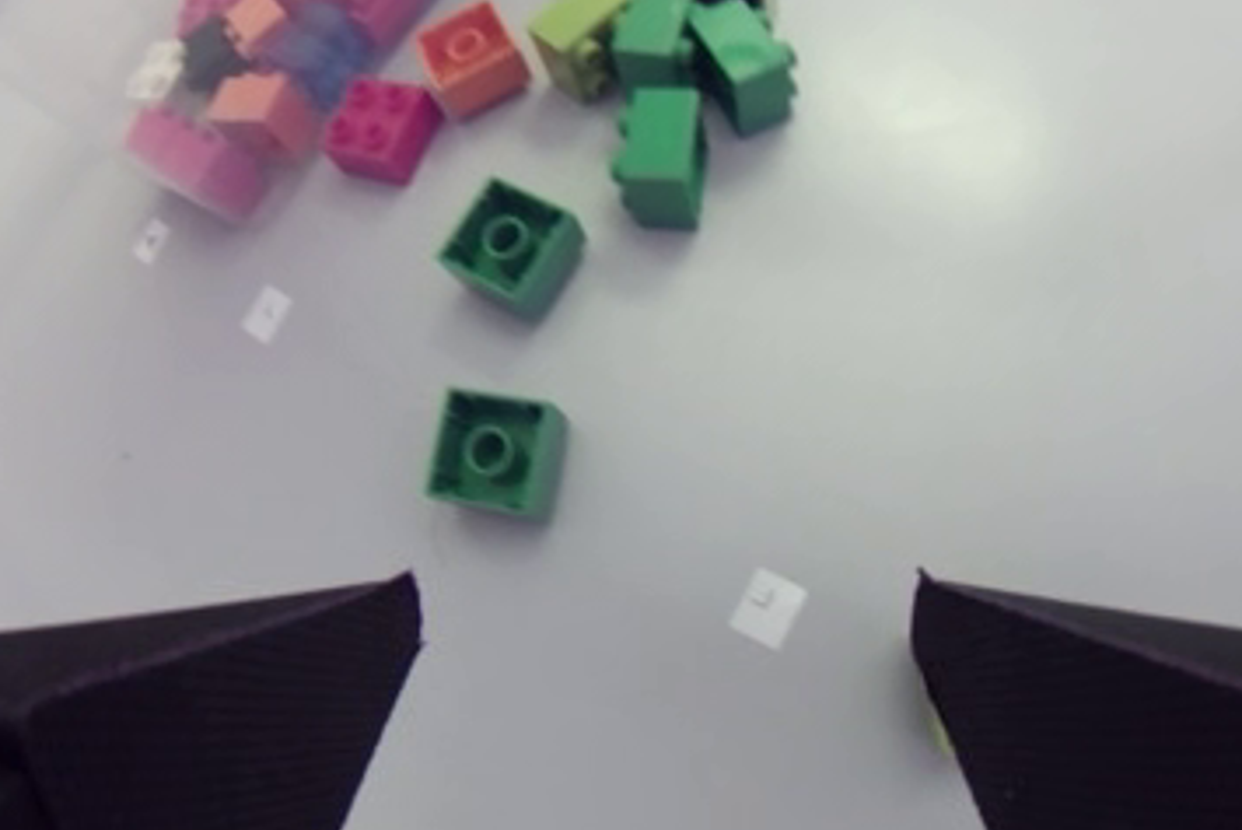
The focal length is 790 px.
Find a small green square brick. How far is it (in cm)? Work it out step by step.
Pixel: (498, 450)
Edge pixels: (487, 510), (509, 397)
Size in the image = sqrt((509 - 487)^2 + (510 - 397)^2) = 115 px
Physical size: about 3.4 cm
Depth = focal length * physical size / size in the image = 790 * 3.4 / 115 = 23.4 cm
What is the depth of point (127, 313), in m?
0.275
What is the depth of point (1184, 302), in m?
0.213
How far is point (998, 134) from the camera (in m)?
0.237
